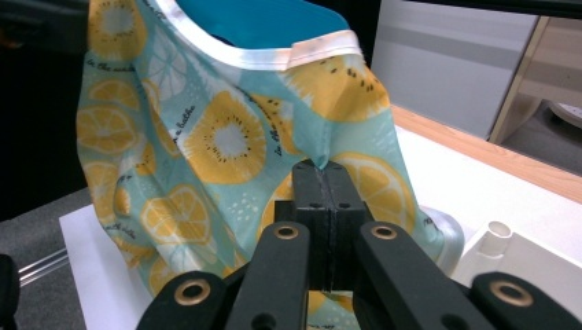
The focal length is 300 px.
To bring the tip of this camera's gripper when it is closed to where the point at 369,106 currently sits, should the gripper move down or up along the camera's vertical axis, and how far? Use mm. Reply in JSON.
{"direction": "up", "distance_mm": 29}

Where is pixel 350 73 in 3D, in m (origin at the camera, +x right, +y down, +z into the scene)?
(0.021, -0.032, 0.106)

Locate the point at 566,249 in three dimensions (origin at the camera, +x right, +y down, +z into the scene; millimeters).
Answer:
(285, 88, 307)

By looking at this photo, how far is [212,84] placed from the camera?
0.152 meters

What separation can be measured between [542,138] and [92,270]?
6.304 feet

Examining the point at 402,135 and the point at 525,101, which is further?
the point at 525,101

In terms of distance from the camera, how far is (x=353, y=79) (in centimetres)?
10.7

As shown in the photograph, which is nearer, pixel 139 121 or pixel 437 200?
pixel 139 121

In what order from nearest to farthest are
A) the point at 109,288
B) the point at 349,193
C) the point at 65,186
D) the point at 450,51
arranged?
the point at 349,193
the point at 109,288
the point at 65,186
the point at 450,51

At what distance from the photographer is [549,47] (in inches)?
43.51

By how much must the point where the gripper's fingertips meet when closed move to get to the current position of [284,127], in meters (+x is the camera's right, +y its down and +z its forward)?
(-0.011, -0.023, 0.019)

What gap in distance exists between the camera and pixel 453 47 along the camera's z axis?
1328 mm

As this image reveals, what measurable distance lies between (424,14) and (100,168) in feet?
5.059

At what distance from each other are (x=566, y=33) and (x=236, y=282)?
58.53 inches

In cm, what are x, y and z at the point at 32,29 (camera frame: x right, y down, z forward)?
(-15.5, -8.1, 17.8)

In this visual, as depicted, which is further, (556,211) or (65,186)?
(65,186)

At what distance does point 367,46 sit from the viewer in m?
1.414

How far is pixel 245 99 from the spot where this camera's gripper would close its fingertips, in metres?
0.055

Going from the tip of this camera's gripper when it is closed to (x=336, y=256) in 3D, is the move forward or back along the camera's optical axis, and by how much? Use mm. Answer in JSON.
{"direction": "back", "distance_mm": 31}

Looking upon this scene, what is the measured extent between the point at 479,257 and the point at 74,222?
44.0cm

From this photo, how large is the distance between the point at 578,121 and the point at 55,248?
2388mm

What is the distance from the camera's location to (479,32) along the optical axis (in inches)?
48.37

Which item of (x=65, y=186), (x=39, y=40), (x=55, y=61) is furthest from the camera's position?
(x=65, y=186)

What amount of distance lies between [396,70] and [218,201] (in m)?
1.646

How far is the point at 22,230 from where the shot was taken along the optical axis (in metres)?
1.213

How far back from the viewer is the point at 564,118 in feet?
4.946

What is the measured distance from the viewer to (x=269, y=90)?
0.416 ft
